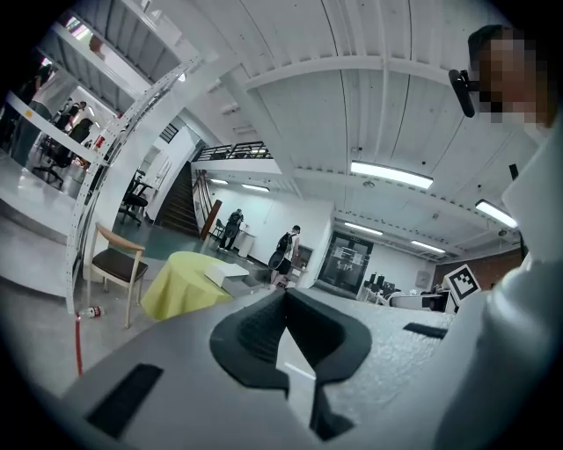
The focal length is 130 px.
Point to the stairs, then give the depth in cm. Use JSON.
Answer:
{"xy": [179, 204], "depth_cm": 352.8}

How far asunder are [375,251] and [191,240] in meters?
6.689

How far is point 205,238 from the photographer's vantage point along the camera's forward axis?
3.491 m

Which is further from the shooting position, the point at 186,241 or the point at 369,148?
the point at 186,241

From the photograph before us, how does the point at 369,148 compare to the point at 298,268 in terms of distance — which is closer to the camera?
the point at 369,148

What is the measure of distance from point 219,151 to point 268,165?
3785 millimetres

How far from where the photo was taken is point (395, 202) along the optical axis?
2.539m

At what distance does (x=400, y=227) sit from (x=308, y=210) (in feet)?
9.935

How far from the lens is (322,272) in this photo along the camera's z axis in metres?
5.725

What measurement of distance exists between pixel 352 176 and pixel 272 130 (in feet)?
5.892

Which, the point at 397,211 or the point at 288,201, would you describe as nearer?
the point at 397,211

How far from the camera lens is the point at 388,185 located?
216.8 centimetres

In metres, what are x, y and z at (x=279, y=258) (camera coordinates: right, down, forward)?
(-0.080, 0.790, 2.833)

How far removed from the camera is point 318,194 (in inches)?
152.16

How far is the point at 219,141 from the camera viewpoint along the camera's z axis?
6.735 m

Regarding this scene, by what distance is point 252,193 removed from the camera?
4998mm

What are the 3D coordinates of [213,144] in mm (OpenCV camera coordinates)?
(-4265, -4805, 6906)

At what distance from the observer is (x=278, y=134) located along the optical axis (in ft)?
7.211
